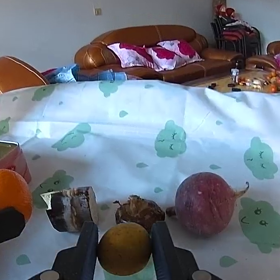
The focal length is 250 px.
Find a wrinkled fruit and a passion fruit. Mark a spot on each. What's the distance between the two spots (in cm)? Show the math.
Wrinkled fruit: pixel (139, 209), depth ~ 20.3 cm
Passion fruit: pixel (206, 204), depth ~ 17.3 cm
Difference across the image ~ 4.8 cm
Depth difference = 20.3 - 17.3 = 3.0 cm
Total distance = sqrt(difference across the image**2 + depth difference**2) = sqrt(4.8**2 + 3.0**2) = 5.7 cm
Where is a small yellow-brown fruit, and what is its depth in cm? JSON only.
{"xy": [124, 249], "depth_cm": 10.8}
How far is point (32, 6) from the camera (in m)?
2.102
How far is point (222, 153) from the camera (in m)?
0.298
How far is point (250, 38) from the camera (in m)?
3.159
